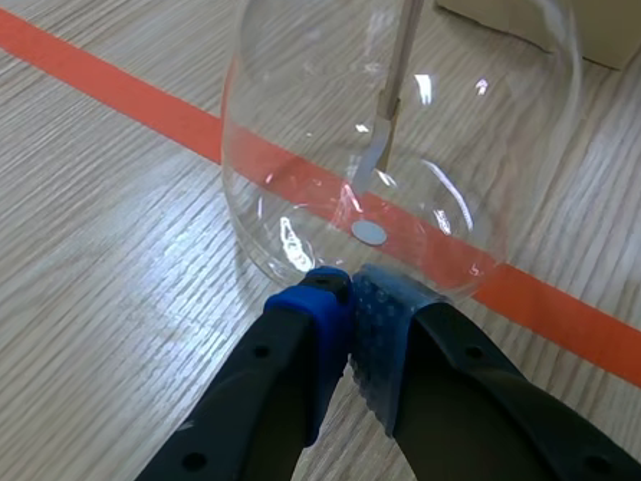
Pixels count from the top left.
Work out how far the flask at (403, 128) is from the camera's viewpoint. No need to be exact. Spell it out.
Twenty-two centimetres.
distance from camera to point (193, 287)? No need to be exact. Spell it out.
Eighteen centimetres.
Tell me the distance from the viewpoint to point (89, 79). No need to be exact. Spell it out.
Twenty-three centimetres.
